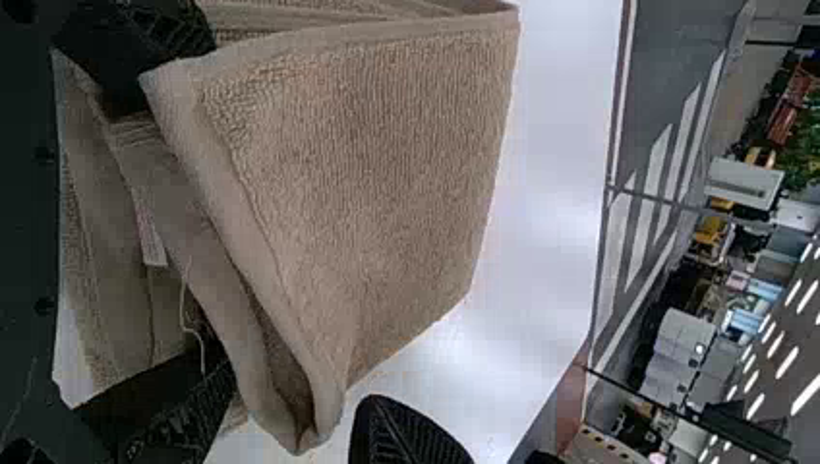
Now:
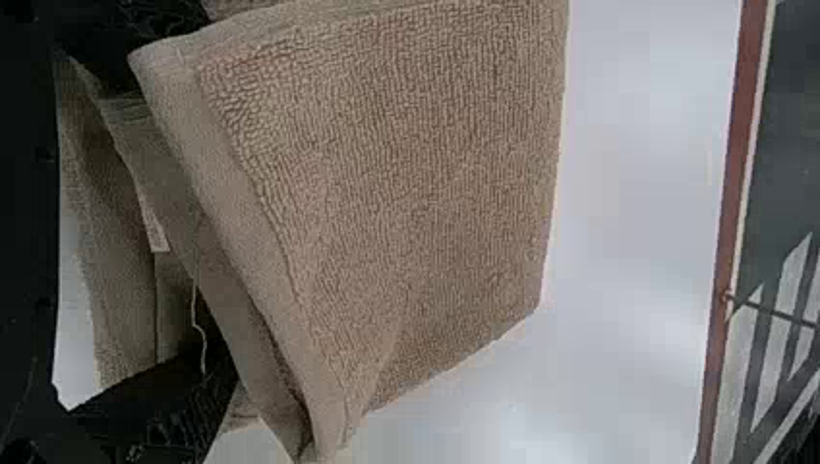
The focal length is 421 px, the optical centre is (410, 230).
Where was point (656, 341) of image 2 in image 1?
[571, 257]
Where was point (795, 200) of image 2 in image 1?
[673, 96]
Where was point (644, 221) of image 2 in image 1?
[564, 163]
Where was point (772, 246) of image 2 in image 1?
[654, 140]
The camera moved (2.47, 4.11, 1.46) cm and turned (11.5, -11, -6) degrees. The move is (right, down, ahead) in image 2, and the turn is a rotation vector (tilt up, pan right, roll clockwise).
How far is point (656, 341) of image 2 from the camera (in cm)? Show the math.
In image 1: (571, 257)
Lens distortion: small
With the camera's turn undone = (571, 257) rotated by (-11.5, 11, 6) degrees = (672, 376)
Disparity in y = 376 − 341 = 35 px
Pixels from centre = 376 − 230 = 146 px
Depth = (focal length × move down − pixels from centre × move ahead) / disparity = (421 × 4.11 − 146 × 1.46) / 35 = (1730.31 − 213.16) / 35 = 1517.15 / 35 = 43.3 cm
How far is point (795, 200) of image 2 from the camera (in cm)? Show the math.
In image 1: (673, 96)
Lens distortion: small
With the camera's turn undone = (673, 96) rotated by (-11.5, 11, 6) degrees = (798, 207)
Disparity in y = 207 − 200 = 7 px, too small to triangulate
Depth ≈ 316.8 cm
